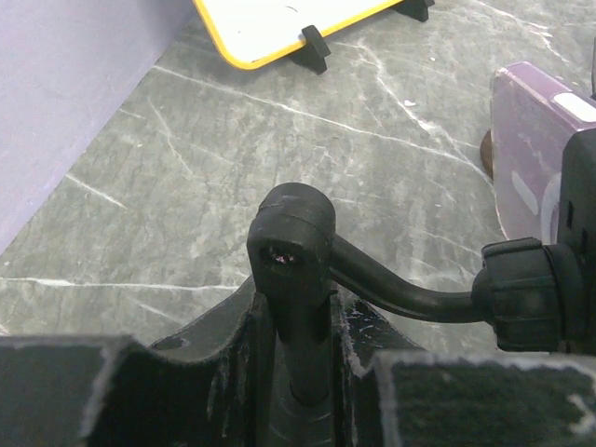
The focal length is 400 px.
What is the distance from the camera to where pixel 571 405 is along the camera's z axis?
0.100ft

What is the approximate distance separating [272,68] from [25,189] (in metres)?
0.231

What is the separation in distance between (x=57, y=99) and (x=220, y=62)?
0.151 m

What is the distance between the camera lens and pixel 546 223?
0.358ft

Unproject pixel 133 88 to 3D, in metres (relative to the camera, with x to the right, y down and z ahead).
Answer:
(-0.153, -0.126, 0.383)

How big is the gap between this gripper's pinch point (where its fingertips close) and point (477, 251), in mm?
154

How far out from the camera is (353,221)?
27.6 cm

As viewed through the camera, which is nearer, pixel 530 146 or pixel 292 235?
pixel 292 235

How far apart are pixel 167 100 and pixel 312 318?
1.042 ft

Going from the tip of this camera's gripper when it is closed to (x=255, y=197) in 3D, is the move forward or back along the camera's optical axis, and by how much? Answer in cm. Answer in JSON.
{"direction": "forward", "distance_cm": 14.4}

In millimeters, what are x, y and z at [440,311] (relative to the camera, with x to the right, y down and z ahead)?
(37, 23, 103)

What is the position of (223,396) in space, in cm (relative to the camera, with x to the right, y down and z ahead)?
(-1.3, 3.0, 6.9)

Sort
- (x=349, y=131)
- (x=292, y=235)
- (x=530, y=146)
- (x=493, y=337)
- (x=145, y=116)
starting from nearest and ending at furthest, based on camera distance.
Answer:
(x=292, y=235) < (x=530, y=146) < (x=493, y=337) < (x=349, y=131) < (x=145, y=116)

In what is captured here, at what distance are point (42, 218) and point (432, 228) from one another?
27.4cm

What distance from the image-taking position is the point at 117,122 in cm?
35.4

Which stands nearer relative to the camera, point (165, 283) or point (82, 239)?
point (165, 283)

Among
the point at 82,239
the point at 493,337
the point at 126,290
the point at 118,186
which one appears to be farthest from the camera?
the point at 118,186

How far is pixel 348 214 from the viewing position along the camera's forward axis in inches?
10.98

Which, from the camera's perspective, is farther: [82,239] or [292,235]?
[82,239]

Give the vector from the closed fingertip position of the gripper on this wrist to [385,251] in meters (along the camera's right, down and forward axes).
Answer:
(0.054, 0.000, 0.109)

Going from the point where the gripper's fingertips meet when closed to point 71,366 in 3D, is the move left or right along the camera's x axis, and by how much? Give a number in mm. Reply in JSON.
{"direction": "left", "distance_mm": 22}

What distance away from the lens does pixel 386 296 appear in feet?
0.341

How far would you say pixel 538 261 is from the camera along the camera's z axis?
0.088 meters

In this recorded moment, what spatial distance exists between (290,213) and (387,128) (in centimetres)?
26.2

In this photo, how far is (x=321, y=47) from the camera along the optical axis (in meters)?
0.361

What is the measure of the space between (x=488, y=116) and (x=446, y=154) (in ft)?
0.205

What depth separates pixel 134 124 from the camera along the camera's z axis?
0.352 metres
